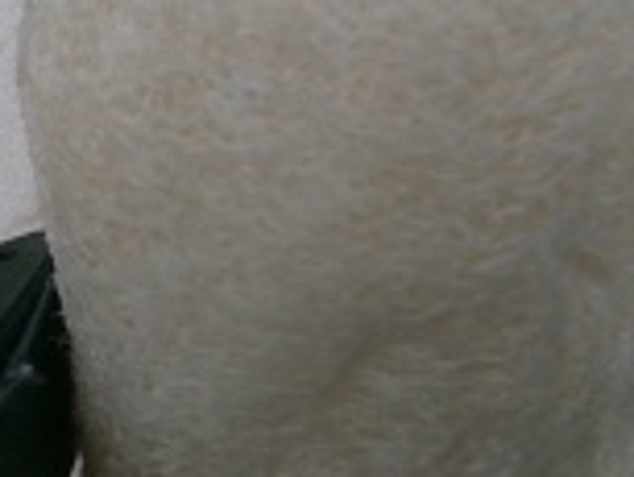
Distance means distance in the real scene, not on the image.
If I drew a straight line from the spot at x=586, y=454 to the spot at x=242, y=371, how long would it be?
2.9 cm
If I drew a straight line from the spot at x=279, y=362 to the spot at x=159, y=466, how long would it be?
1.5 cm
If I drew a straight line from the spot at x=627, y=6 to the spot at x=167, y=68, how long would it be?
3.3 cm
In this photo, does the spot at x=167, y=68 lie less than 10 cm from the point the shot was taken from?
Yep
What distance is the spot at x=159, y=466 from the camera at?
7.5 cm
